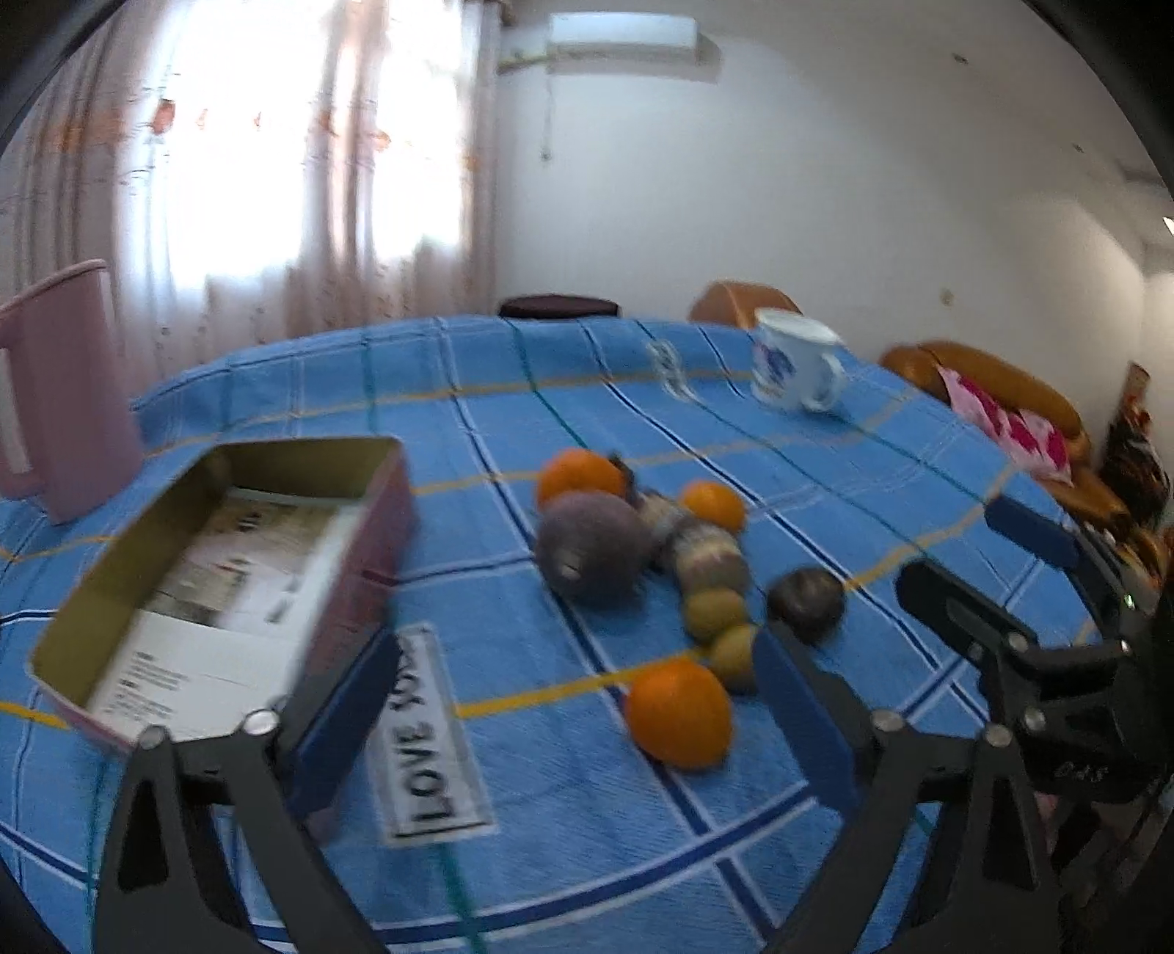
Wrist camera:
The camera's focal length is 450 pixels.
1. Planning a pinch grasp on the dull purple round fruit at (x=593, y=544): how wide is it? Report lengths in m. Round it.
0.05
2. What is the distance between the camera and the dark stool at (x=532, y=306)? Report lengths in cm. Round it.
198
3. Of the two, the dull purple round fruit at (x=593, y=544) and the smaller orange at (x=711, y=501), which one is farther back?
smaller orange
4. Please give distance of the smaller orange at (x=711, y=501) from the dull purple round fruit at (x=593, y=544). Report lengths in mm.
85
